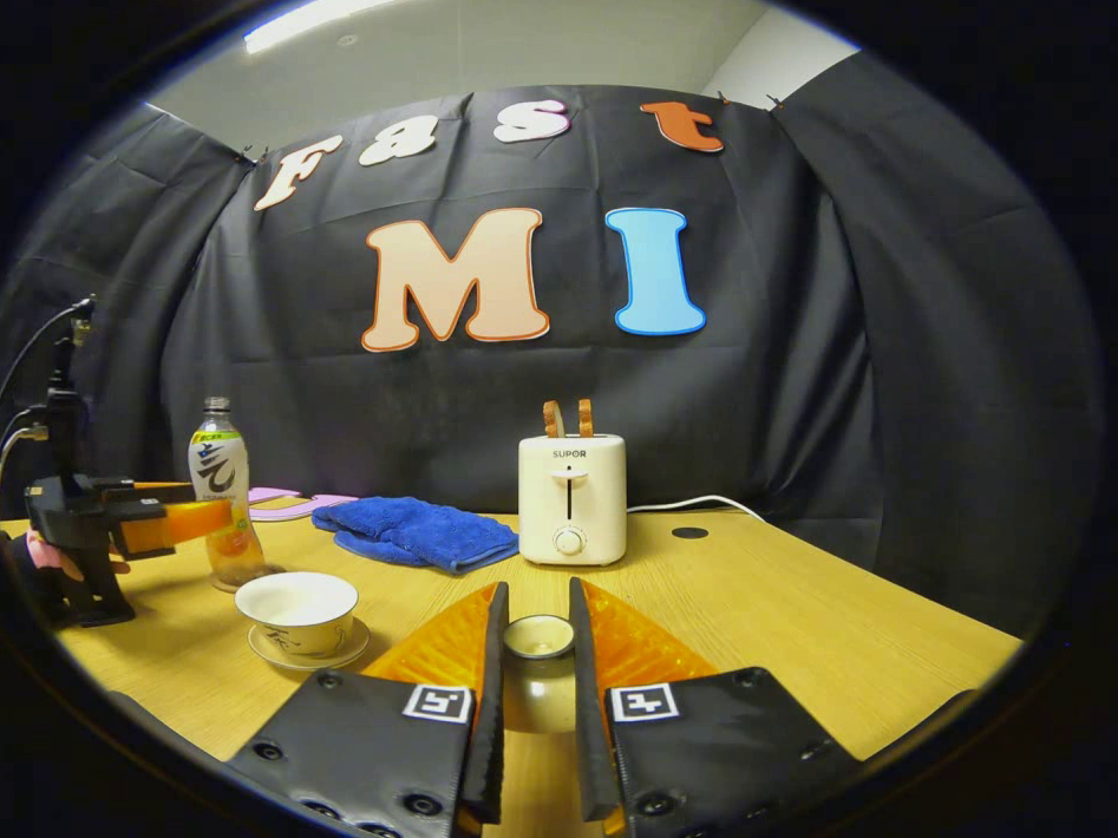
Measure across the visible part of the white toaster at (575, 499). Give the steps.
True size ≈ 13.1 cm
Edges: (518, 499), (626, 499)
Size in the image = 626 - 518 = 108 px
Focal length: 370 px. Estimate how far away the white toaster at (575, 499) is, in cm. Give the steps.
Depth = focal length × true size / size in the image = 370 × 13.1 / 108 = 44.9 cm
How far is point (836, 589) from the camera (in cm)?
27.1
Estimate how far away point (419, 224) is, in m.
0.704
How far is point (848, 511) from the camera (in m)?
0.567
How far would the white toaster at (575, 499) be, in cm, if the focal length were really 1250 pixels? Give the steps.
Depth = focal length × true size / size in the image = 1250 × 13.1 / 108 = 151.6 cm
